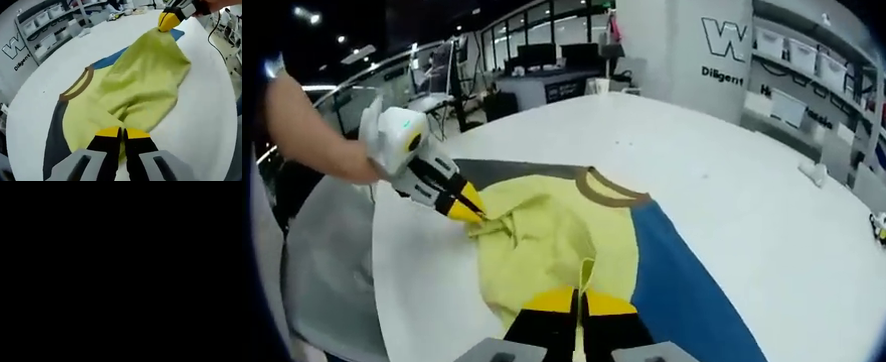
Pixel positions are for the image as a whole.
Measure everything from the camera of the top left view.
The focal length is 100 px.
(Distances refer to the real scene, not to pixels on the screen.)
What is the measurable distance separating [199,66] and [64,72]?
48.1 centimetres

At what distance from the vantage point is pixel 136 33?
1.391ft

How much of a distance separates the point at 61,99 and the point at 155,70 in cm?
25.7

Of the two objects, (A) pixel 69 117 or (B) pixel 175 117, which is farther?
(A) pixel 69 117

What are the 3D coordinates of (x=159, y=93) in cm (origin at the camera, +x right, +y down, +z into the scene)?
(6.9, 0.6, 16.6)

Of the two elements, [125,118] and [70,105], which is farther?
[70,105]

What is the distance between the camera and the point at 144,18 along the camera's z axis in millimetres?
686

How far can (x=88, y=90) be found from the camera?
232 millimetres

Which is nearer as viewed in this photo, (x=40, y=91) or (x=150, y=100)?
(x=150, y=100)

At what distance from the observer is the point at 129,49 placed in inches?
7.37

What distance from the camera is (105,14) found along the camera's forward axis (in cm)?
116.9

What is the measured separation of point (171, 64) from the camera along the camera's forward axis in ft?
0.626

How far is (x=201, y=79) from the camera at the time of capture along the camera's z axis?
167 mm

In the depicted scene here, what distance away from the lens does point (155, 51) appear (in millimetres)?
182

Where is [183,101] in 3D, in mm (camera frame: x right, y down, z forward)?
(117, 23, 156)

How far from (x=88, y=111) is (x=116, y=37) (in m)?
0.409

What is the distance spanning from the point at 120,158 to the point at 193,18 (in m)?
1.153
